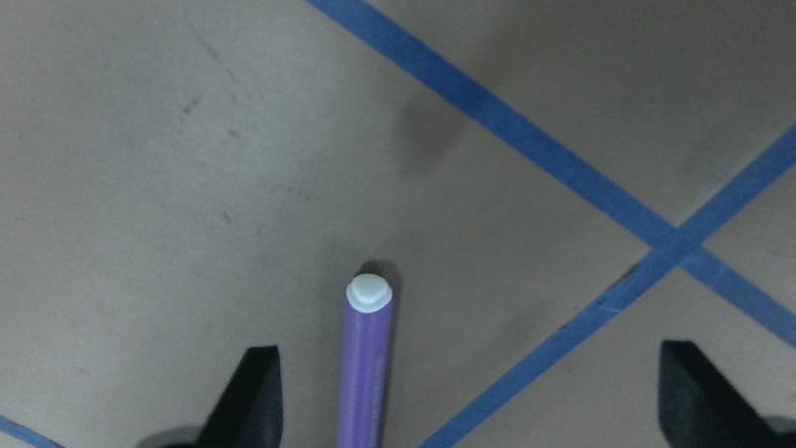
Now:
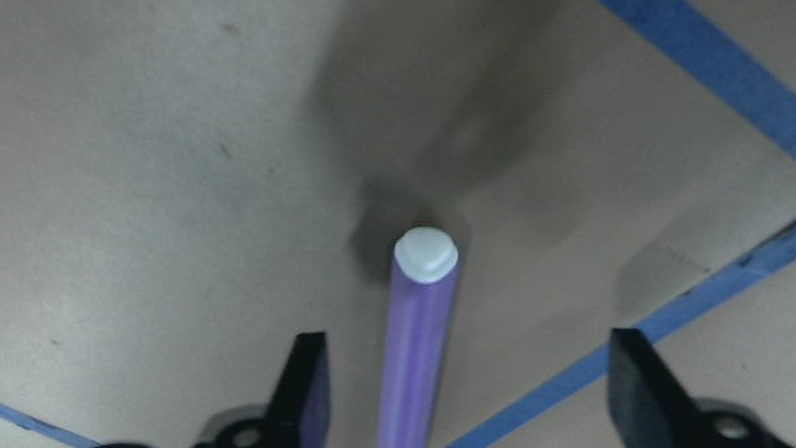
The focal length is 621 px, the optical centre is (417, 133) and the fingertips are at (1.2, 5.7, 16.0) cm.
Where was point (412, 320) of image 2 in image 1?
[359, 345]
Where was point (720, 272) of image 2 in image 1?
[585, 310]
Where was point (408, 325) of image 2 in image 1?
[356, 349]
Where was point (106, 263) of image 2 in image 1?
[131, 302]
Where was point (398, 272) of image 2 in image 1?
[348, 308]
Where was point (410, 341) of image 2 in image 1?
[359, 362]
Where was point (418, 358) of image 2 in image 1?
[366, 376]
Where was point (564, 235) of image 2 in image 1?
[469, 281]
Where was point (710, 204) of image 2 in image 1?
[570, 260]
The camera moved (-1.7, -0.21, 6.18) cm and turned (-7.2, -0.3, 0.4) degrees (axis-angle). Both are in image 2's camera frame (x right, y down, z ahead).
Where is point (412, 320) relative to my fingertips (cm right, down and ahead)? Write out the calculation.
In image 1: (359, 345)
Lens distortion: small
With the camera's turn undone = (359, 345) rotated by (7.2, 0.3, -0.4) degrees = (365, 261)
Disparity in y = 261 - 320 = -59 px
Pixels from centre = 261 - 133 = 128 px
Depth = (focal length * move down - pixels from centre * move ahead) / disparity = (621 * (-0.21) - 128 * 6.18) / (-59) = (-130.41 - 791.04) / (-59) = -921.45 / (-59) = 15.6 cm
Right of the camera = (x - centre x) * depth / focal length = (412 - 417) * 15.6 / 621 = -0.1 cm
Down from the camera = (y - centre y) * depth / focal length = (320 - 133) * 15.6 / 621 = 4.7 cm
From the fingertips = (right, down, depth) - fingertips = (-0.1, 4.7, 15.6) - (1.2, 5.7, 16.0) = (-1.3, -1.0, -0.4) cm
If I closed now, would that point be between the fingertips? maybe
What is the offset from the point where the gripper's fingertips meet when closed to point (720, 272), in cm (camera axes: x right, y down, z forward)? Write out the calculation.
In image 1: (585, 310)
Lens distortion: small
With the camera's turn undone = (585, 310) rotated by (7.2, 0.3, -0.4) degrees = (585, 227)
Disparity in x = 585 - 720 = -135 px
Pixels from centre = 585 - 417 = 168 px
Depth = (focal length * move right - pixels from centre * move ahead) / disparity = (621 * (-1.7) - 168 * 6.18) / (-135) = (-1055.7 - 1038.24) / (-135) = -2093.94 / (-135) = 15.5 cm
Right of the camera = (x - centre x) * depth / focal length = (720 - 417) * 15.5 / 621 = 7.6 cm
Down from the camera = (y - centre y) * depth / focal length = (272 - 133) * 15.5 / 621 = 3.5 cm
From the fingertips = (right, down, depth) - fingertips = (7.6, 3.5, 15.5) - (1.2, 5.7, 16.0) = (6.4, -2.2, -0.5) cm
If I closed now, would that point be between the fingertips? no
